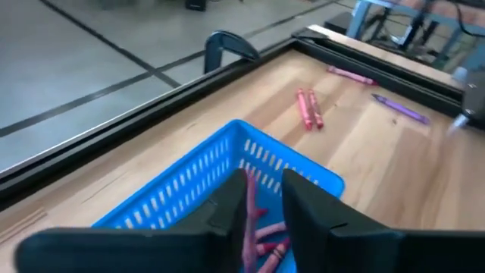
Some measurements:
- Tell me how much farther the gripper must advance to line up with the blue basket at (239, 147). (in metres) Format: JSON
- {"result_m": 0.127}
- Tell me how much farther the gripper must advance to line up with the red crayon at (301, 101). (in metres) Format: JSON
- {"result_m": 0.270}
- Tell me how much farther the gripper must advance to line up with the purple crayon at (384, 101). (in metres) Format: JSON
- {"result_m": 0.303}
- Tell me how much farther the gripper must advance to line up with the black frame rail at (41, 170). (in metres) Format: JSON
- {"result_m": 0.090}
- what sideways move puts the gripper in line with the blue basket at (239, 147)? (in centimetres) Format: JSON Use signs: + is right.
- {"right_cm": -1.5}
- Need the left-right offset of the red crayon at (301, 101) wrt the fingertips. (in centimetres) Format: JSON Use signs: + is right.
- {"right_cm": 7.6}
